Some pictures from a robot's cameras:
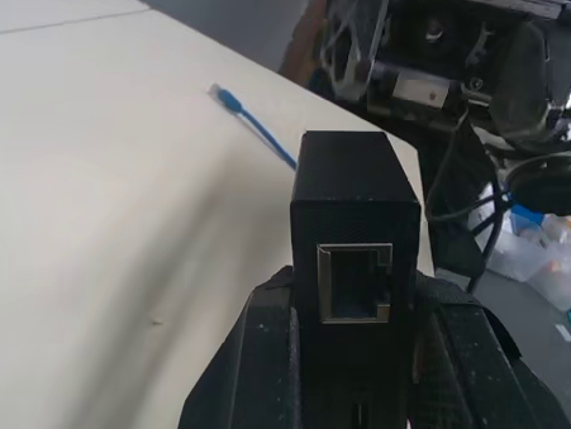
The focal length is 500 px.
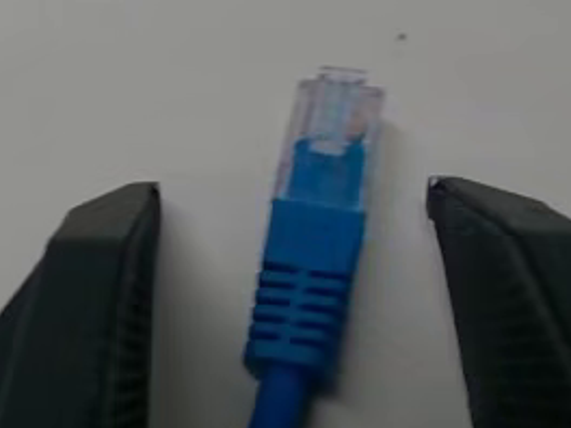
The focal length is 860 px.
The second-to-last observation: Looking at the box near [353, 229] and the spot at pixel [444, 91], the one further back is the spot at pixel [444, 91].
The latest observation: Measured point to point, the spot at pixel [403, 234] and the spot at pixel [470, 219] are 0.8 inches apart.
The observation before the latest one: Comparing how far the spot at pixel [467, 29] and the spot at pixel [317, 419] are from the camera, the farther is the spot at pixel [467, 29].
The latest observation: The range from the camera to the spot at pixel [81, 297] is 2.7 inches.
